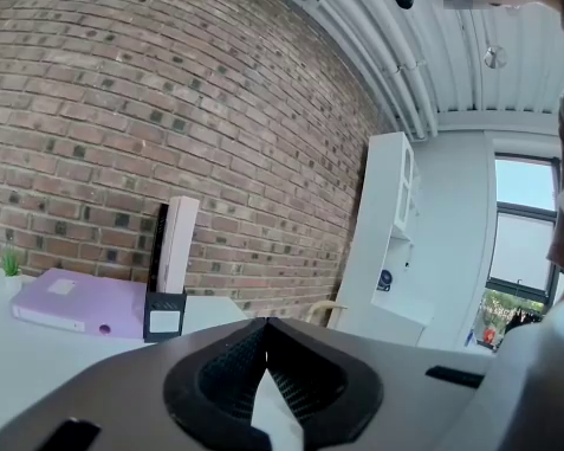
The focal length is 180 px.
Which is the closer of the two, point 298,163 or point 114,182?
point 114,182

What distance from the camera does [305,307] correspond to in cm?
108.9

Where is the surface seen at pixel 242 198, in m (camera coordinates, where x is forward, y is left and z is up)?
(0.700, 0.156, 0.110)

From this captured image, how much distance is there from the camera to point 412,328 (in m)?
0.826

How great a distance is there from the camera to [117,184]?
0.404 m

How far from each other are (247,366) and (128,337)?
40.2 centimetres

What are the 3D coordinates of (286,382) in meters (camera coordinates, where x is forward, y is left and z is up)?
(0.081, -0.005, -0.088)

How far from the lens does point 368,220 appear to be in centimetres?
116.1

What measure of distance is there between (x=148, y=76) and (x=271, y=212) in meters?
0.717

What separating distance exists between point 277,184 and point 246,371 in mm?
774

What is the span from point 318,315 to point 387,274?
824mm

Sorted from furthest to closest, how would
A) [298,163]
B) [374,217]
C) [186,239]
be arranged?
[374,217] > [298,163] > [186,239]

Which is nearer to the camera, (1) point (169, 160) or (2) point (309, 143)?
(1) point (169, 160)

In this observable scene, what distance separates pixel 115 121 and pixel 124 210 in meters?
0.284

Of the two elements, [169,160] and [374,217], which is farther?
[374,217]

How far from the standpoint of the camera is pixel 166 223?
1.310 ft

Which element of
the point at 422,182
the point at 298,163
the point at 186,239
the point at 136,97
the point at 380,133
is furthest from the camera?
the point at 422,182

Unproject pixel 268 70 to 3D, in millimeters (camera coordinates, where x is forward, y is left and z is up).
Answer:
(686, 46, 734)

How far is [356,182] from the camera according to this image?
1.290 m

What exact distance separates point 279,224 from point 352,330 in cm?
88.8

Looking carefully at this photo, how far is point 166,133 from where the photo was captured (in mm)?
475

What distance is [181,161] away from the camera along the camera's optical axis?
525mm

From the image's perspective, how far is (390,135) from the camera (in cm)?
112.8
